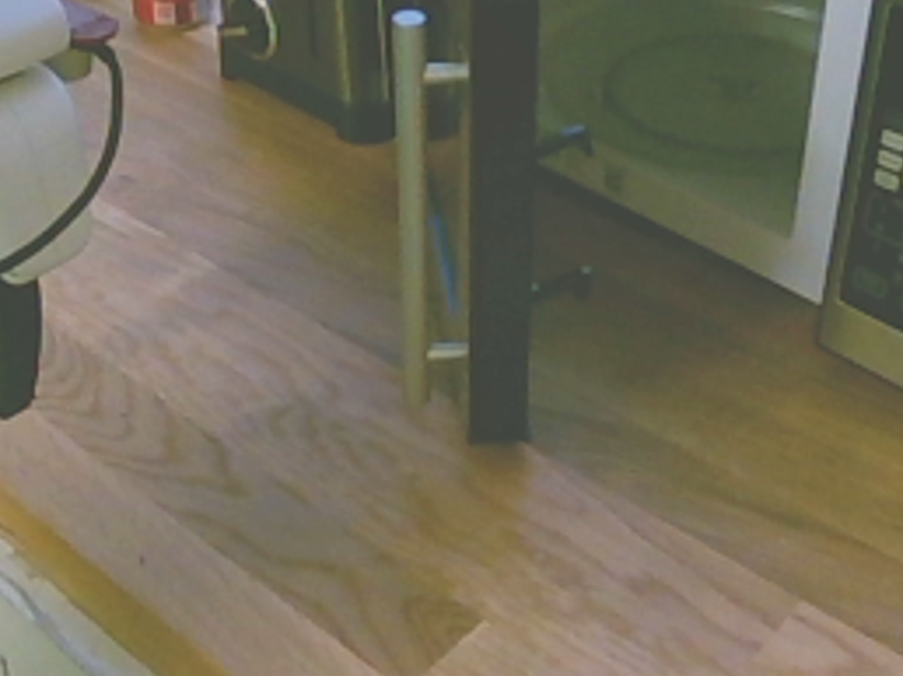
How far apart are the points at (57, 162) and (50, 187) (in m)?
0.009
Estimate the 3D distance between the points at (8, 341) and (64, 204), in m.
0.093
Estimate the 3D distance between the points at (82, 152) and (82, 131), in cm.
0.8
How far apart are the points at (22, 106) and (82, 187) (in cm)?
4.0
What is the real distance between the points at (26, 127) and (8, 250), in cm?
4.7
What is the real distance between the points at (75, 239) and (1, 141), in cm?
5.2
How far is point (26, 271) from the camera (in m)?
0.517
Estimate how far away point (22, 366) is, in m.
0.594
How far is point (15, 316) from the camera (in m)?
0.575
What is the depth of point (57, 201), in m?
0.516
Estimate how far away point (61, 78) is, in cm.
51.5
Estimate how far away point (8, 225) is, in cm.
50.3
